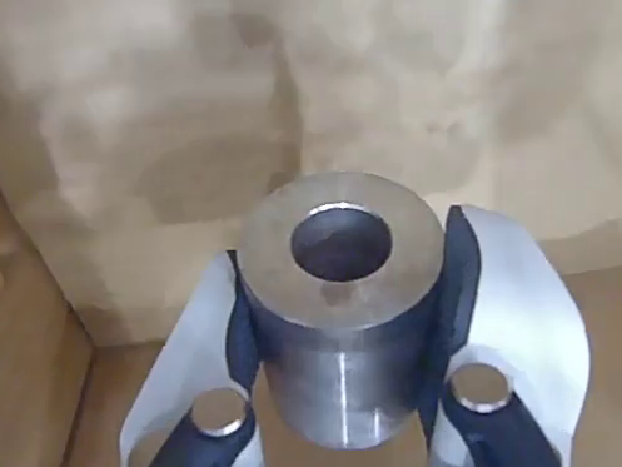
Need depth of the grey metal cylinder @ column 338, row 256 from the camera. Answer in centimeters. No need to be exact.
Its depth is about 12 centimeters.

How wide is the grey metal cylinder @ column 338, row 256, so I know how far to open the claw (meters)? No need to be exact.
Somewhere near 0.03 meters.

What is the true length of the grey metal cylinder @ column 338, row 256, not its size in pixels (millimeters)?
Probably 52 millimeters.

